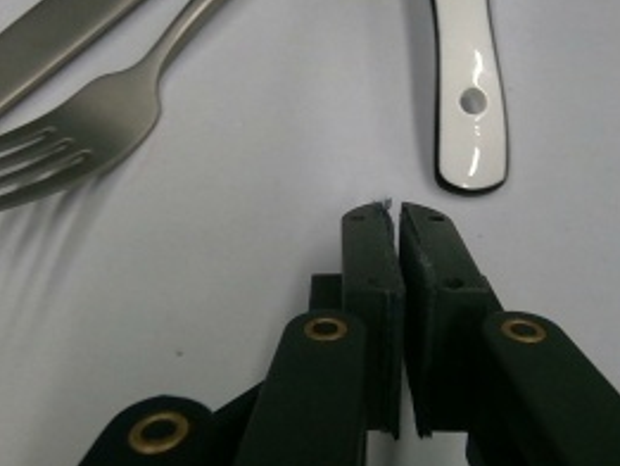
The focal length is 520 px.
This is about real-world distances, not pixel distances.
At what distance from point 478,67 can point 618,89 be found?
0.04 meters

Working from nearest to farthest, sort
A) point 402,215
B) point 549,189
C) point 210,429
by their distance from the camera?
1. point 210,429
2. point 402,215
3. point 549,189

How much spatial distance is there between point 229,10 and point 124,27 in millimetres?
29

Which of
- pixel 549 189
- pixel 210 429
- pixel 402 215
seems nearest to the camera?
pixel 210 429

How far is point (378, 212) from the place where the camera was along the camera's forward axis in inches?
3.82

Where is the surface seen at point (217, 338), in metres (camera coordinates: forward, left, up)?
(0.112, 0.019, -0.022)

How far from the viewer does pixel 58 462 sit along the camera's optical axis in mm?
105

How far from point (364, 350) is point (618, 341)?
2.89 inches

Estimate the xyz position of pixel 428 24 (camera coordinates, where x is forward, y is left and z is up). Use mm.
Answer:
(139, -33, 58)

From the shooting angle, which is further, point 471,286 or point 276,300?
point 276,300

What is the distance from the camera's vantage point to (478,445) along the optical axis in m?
0.07

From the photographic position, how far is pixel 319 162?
12.5 cm

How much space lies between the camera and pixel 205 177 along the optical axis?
0.412 feet

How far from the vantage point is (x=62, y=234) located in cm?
12.2

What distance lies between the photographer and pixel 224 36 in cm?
14.1

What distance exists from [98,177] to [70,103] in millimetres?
22

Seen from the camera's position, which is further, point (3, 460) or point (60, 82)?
point (60, 82)

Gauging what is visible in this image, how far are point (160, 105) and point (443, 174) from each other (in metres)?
0.07

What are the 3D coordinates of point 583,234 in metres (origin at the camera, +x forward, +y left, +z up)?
(0.115, -0.063, 0.000)

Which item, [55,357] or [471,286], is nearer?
[471,286]

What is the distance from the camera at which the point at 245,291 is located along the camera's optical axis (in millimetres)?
115

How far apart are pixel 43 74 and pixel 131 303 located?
6.7 cm

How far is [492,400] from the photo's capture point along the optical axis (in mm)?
65
